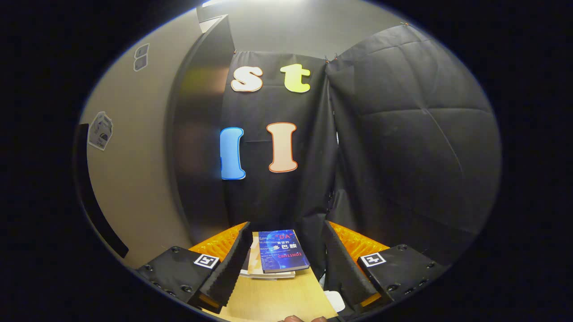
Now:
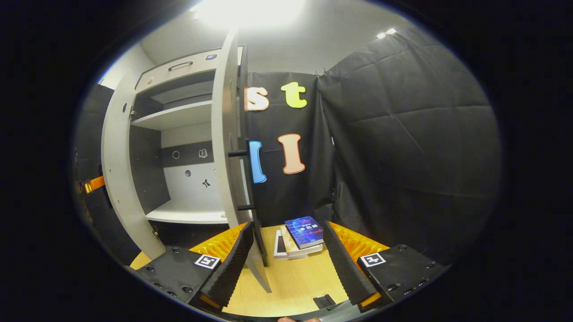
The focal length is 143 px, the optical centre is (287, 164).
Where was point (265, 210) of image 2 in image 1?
[240, 213]
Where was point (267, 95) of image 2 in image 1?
[262, 76]
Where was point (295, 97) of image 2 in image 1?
[296, 80]
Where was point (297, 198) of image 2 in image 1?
[283, 203]
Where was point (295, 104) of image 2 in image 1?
[295, 88]
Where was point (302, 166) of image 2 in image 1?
[294, 164]
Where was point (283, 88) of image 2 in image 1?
[282, 70]
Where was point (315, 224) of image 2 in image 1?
[294, 243]
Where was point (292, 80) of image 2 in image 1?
[295, 62]
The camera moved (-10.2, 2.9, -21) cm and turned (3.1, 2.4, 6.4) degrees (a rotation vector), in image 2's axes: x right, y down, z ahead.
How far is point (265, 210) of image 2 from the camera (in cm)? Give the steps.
Same point in image 1: (240, 213)
Lens distortion: too large to triangulate
Depth by eye ≈ 95.6 cm
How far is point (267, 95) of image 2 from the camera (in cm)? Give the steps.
Same point in image 1: (262, 76)
Lens distortion: too large to triangulate
Depth by eye ≈ 94.8 cm
